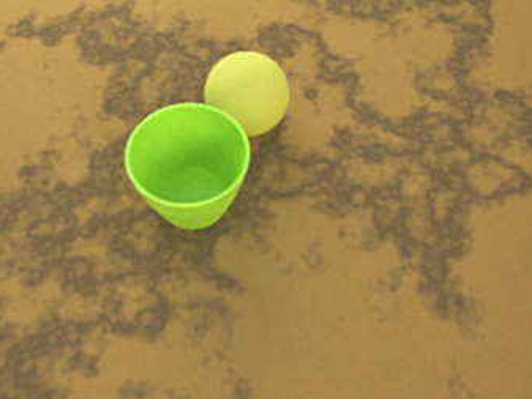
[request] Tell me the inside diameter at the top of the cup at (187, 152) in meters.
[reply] 0.084 meters.
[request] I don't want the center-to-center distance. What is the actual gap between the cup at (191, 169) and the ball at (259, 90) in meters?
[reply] 0.015 meters.
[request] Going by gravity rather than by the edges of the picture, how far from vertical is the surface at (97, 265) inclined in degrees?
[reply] 90°.
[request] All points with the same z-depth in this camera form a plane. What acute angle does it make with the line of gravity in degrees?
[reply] 60°.
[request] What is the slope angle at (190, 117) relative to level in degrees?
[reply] 79°.
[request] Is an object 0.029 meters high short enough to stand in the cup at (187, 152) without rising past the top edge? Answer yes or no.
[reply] Yes.
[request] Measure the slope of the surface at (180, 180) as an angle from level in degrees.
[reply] 1°.
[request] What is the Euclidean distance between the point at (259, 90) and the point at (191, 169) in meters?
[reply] 0.086 meters.
